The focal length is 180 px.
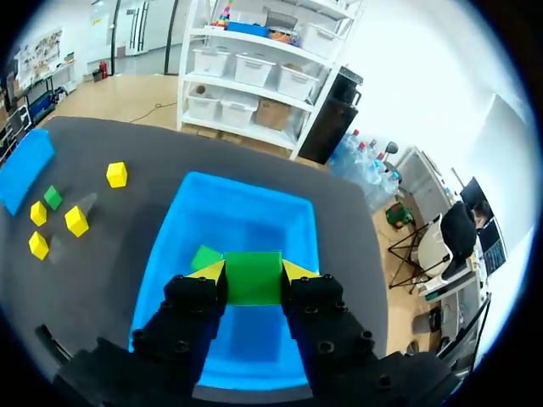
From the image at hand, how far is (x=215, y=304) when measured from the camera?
0.076 meters

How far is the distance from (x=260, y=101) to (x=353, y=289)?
150.2 cm

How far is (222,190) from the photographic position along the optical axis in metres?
0.225

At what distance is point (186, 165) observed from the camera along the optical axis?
314mm

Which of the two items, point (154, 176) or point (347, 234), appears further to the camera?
point (347, 234)

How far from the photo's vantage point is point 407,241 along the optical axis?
1305 millimetres

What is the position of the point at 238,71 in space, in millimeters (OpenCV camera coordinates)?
(-157, -931, 1080)

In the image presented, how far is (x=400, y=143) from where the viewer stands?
5.212 ft

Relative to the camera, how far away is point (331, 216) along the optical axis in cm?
33.2

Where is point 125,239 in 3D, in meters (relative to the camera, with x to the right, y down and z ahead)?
(-0.195, 0.061, 0.200)

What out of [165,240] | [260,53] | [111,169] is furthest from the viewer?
[260,53]

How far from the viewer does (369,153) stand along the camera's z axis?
1.363m

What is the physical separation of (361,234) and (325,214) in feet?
0.311

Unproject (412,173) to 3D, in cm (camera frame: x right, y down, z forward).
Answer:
(207.7, -33.0, 176.5)

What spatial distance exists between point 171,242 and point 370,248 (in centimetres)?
35.3

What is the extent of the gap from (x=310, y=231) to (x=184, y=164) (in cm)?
25.1

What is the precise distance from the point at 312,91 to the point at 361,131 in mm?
776

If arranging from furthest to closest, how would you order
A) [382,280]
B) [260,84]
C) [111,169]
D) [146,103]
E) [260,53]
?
[146,103] > [260,53] > [260,84] > [382,280] > [111,169]

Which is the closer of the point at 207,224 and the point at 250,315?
the point at 250,315

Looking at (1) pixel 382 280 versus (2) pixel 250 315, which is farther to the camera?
(1) pixel 382 280

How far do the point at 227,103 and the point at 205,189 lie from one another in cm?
128.8

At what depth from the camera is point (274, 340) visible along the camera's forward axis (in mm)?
173

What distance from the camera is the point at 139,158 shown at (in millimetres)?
294
